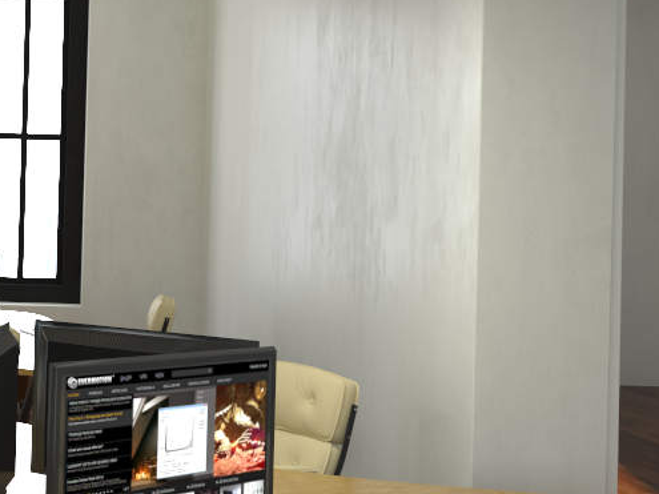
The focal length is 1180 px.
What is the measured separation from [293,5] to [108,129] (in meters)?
3.84

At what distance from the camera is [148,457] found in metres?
3.09

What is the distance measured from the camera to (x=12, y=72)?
60.6 ft

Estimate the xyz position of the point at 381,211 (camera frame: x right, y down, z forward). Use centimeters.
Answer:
(24, -18, 610)

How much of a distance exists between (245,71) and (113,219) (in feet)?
8.33

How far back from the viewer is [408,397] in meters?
5.68

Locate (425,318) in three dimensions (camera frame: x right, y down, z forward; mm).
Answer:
(402, 313, 5468)

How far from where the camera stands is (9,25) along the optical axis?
1840cm

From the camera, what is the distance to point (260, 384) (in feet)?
11.2

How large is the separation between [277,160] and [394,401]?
9.64 ft

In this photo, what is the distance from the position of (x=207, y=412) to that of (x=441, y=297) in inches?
86.4

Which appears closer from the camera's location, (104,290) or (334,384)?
(334,384)

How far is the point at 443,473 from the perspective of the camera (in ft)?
17.2

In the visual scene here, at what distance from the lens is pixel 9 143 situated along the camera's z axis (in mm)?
18491

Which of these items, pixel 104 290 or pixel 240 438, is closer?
pixel 240 438

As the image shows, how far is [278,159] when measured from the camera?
27.4ft

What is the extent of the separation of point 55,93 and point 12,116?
82 cm

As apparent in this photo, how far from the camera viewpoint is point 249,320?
9.24 metres

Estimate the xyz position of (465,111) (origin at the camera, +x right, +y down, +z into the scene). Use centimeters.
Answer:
(53, -56, 505)

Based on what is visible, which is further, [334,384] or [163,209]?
[163,209]

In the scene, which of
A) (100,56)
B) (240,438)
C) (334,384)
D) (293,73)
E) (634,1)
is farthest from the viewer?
(634,1)

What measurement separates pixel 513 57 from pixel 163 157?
6.94m

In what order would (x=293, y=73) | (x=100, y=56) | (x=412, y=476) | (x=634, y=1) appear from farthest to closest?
1. (x=634, y=1)
2. (x=100, y=56)
3. (x=293, y=73)
4. (x=412, y=476)
